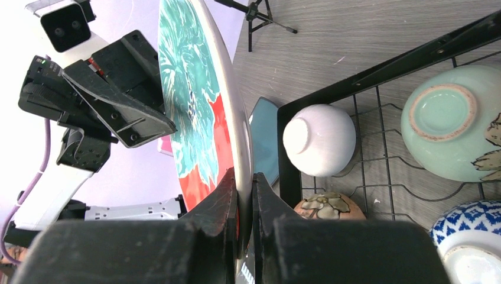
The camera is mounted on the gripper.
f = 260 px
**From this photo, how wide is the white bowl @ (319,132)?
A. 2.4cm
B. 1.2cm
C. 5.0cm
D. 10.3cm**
D. 10.3cm

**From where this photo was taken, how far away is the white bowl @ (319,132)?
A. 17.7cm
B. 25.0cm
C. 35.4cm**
C. 35.4cm

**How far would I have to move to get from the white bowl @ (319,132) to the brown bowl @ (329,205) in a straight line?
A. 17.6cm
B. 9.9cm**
B. 9.9cm

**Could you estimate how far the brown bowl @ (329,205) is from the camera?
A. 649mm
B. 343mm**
B. 343mm

